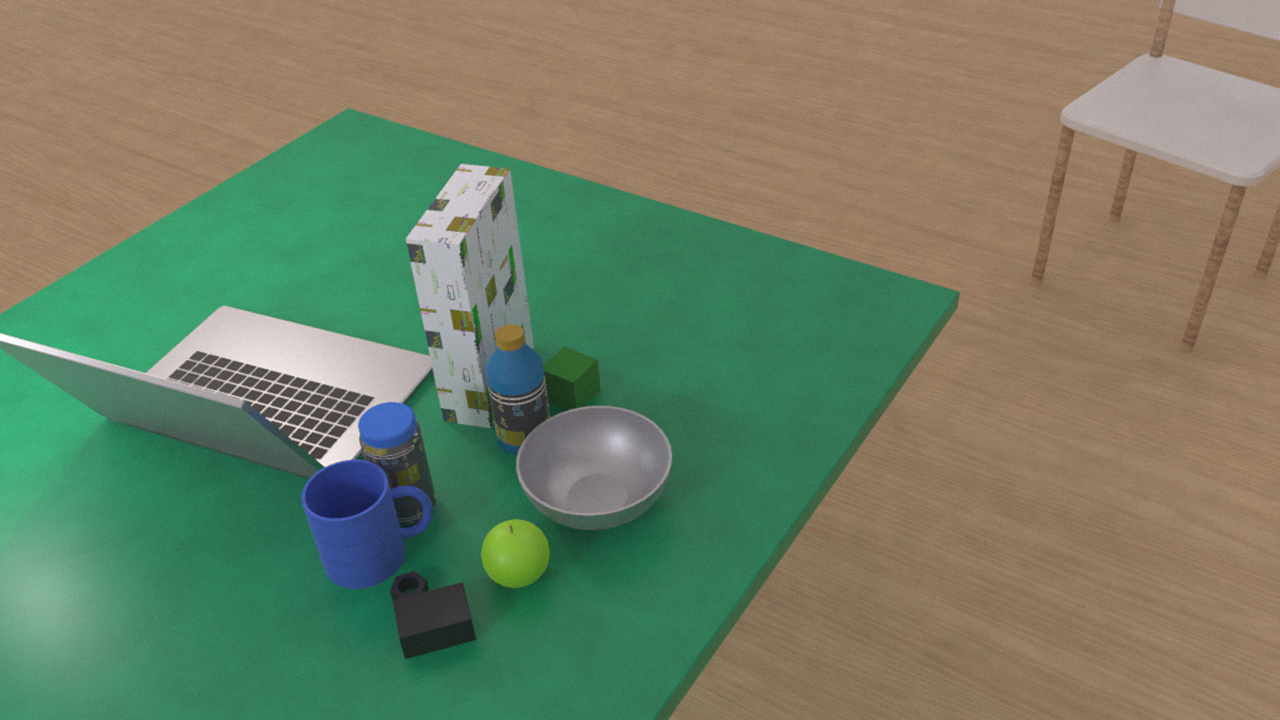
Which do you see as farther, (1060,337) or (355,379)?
(1060,337)

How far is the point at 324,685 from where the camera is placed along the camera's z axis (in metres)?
1.077

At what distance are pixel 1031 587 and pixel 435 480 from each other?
51.02 inches

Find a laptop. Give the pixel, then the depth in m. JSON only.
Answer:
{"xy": [254, 369], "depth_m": 1.425}

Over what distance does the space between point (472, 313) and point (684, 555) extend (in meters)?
0.340

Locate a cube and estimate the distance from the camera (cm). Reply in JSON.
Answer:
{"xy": [571, 379], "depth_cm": 132.6}

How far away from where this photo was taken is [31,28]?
4.360 m

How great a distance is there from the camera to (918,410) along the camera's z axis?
250.3 cm

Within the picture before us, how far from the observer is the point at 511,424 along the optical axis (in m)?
1.273

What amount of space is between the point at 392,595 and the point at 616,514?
23.4 centimetres

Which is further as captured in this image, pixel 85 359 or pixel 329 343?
pixel 329 343

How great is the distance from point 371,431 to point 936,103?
2829 millimetres

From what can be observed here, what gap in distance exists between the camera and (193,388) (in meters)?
1.112

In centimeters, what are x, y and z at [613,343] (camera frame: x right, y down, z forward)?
(-3.3, -2.1, 145.1)

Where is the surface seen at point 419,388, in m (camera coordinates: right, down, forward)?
(-0.266, 0.034, 1.397)

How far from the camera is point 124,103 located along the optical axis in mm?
3833

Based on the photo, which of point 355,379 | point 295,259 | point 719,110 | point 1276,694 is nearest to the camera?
point 355,379

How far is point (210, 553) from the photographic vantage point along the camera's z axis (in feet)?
3.971

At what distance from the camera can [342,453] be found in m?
1.301
